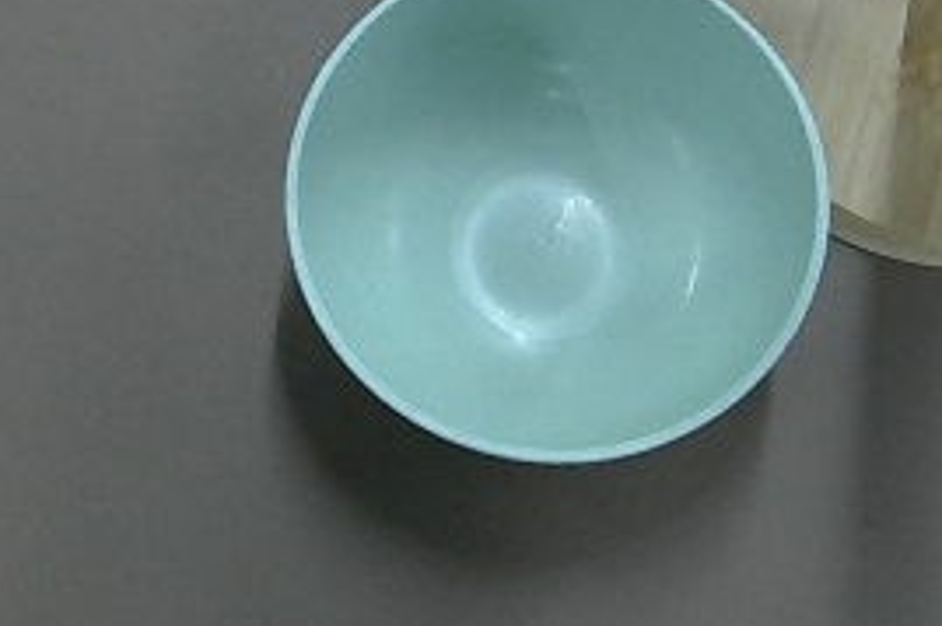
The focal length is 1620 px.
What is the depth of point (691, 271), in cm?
43.5
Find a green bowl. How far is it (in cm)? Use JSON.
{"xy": [551, 204], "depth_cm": 45.2}
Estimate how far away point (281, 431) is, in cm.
44.7
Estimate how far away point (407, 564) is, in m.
0.435
